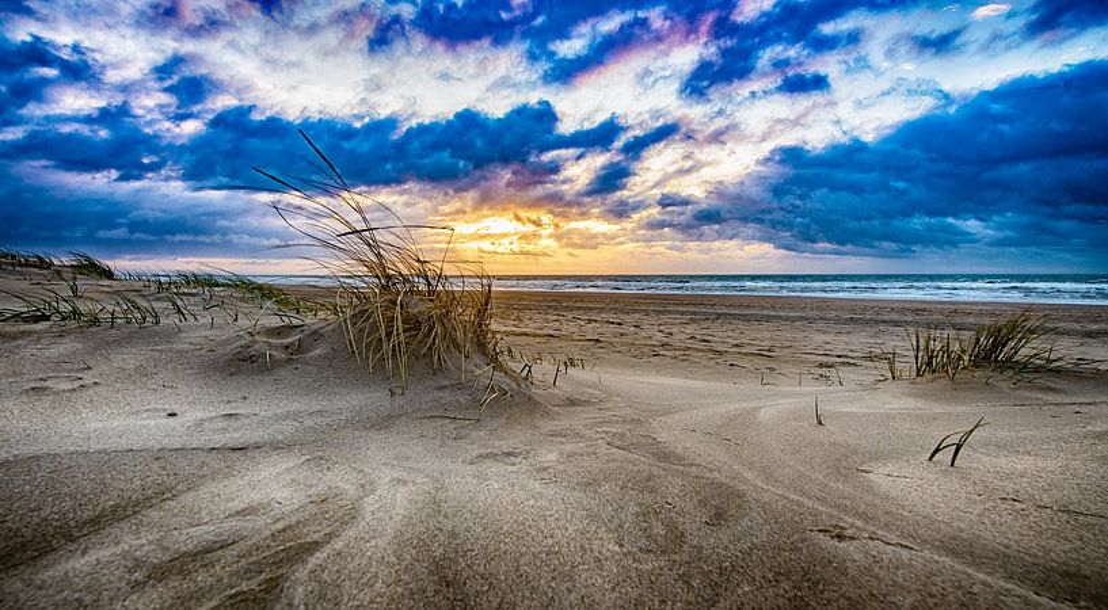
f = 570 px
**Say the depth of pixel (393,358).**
roughly 220.3 cm

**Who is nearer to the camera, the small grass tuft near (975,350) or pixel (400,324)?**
pixel (400,324)

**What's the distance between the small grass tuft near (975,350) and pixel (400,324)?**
roughly 292.6 cm

